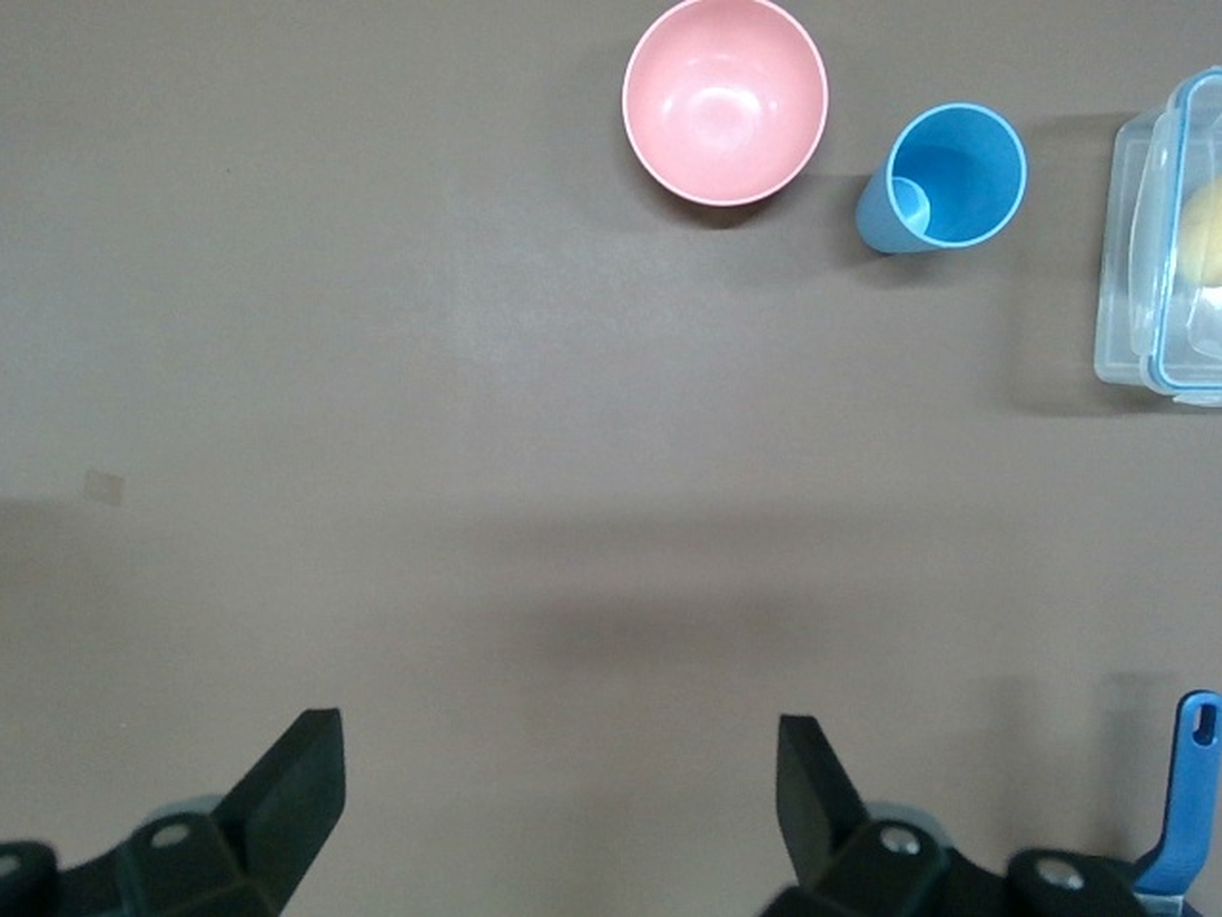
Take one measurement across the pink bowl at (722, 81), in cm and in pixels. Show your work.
Actual size ≈ 13.5 cm
Opposite edges: (623, 103), (825, 103)
Size in pixels = 825 - 623 = 202 px
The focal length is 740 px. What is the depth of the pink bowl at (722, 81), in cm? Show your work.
Distance from the camera = focal length * actual size / size in pixels = 740 * 13.5 / 202 = 49.5 cm
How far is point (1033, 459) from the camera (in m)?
0.560
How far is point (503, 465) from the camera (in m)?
0.564
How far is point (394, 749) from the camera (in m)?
0.590
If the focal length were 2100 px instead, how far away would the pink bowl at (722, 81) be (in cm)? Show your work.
Distance from the camera = focal length * actual size / size in pixels = 2100 * 13.5 / 202 = 140.3 cm
